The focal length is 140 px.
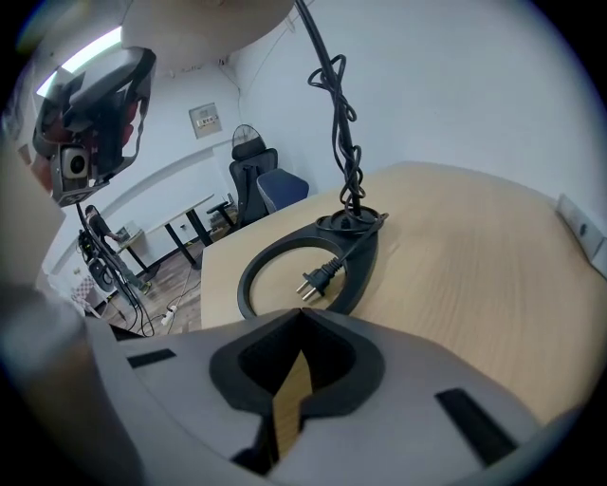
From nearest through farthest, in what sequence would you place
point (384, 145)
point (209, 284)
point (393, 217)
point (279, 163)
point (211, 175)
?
point (209, 284), point (393, 217), point (384, 145), point (279, 163), point (211, 175)

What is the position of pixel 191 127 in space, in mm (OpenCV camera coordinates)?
(-1831, -1797, 1574)

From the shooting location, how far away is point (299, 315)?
100 mm

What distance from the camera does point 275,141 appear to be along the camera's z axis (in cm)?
163.4

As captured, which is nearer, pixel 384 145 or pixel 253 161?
pixel 384 145

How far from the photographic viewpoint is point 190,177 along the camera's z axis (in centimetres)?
190.7

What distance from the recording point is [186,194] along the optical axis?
1964 millimetres

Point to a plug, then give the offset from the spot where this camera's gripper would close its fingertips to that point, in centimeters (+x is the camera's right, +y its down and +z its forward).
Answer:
[319, 277], offset (2.1, -1.4, 3.8)

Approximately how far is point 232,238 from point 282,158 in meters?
1.767

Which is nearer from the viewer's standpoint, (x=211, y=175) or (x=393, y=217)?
(x=393, y=217)

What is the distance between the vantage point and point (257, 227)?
0.324m

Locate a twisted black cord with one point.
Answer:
(337,143)

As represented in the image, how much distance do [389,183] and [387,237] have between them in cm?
28.4

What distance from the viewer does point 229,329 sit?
2.75 inches

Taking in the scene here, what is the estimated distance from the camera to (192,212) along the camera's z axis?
1401 mm

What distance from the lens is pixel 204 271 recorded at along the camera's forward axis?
228 mm

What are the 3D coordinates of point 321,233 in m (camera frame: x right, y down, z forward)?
(0.024, -0.010, 0.208)

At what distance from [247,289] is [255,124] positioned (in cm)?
249.9

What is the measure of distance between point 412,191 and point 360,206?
0.216m
